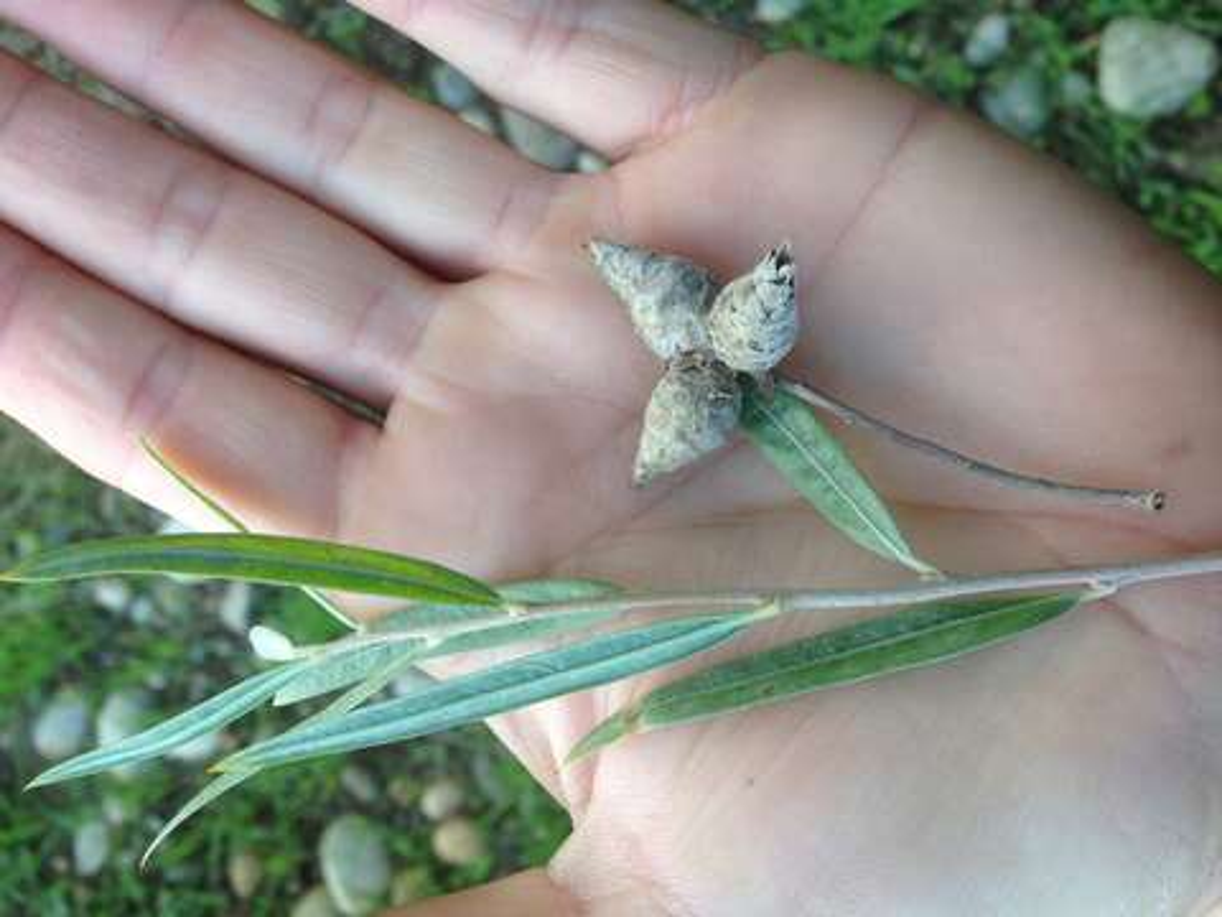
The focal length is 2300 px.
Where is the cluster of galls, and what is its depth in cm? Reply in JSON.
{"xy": [701, 345], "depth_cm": 28.3}
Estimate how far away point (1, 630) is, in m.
0.41
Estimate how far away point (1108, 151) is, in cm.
39.3
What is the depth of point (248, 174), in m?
0.32
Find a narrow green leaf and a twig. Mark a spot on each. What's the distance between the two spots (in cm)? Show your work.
Narrow green leaf: at (500, 691), depth: about 26.5 cm
Twig: at (976, 462), depth: about 28.4 cm
Gap across the image: about 6.4 cm
Depth gap = 28.4 - 26.5 = 1.9 cm
Straight-line distance = sqrt(gap across the image^2 + depth gap^2) = sqrt(6.4^2 + 1.9^2) = 6.7 cm
